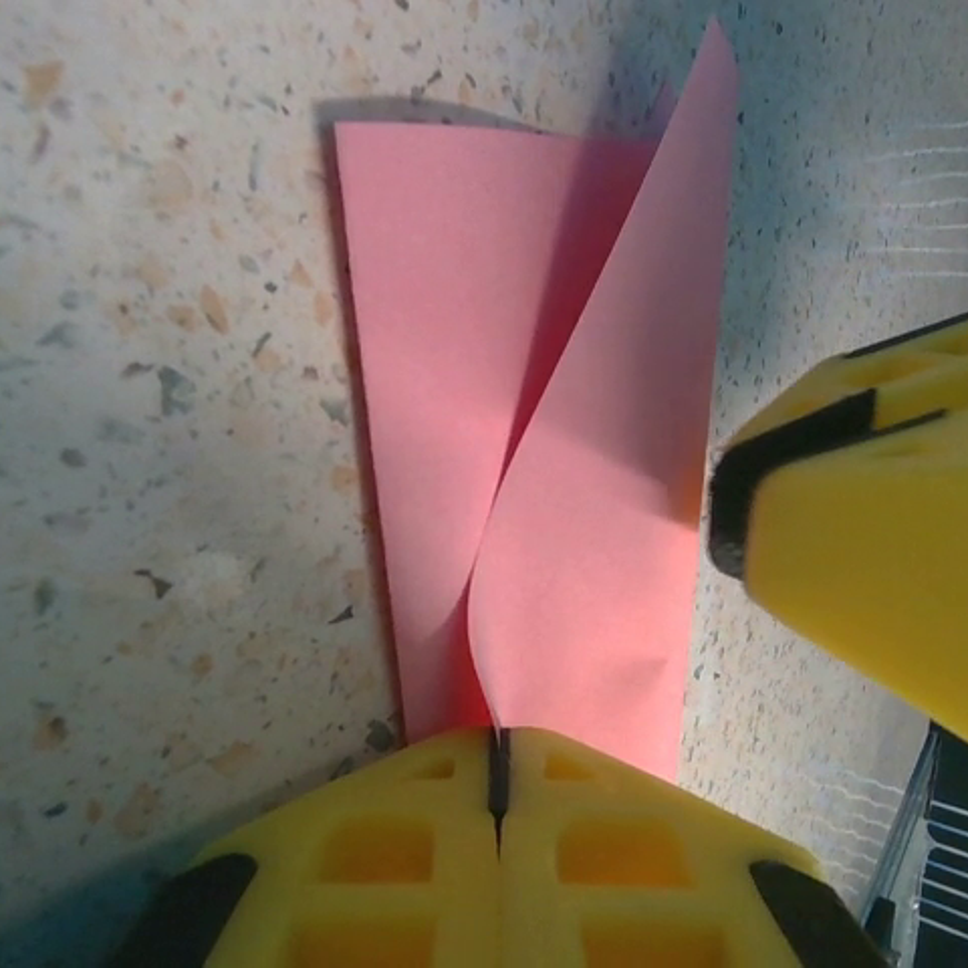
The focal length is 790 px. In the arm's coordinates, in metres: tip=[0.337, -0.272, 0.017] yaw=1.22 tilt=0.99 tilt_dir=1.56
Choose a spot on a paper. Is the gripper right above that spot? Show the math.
Paper: at (537, 273)
Where the gripper would land: (452, 752)
Offset right in the picture ~ 0.013 m
Offset up in the picture ~ 0.058 m
Picture right, in the arm's axes = (cos(yaw), sin(yaw)) = (cos(1.22), sin(1.22)) = (0.344, 0.939)
Picture up, in the arm's axes = (-sin(yaw), cos(yaw)) = (-0.939, 0.344)
Move = offset right * picture right + offset up * picture up = 0.013 * (0.344, 0.939) + 0.058 * (-0.939, 0.344) = (-0.050, 0.032) m
New position = tip + move = (0.337, -0.272) + (-0.050, 0.032) = (0.287, -0.240) m
Length of the move = sqrt((-0.050)**2 + 0.032**2) = 0.059 m
Lined up (within 0.02 m)? 0.059 >= 0.02, so no
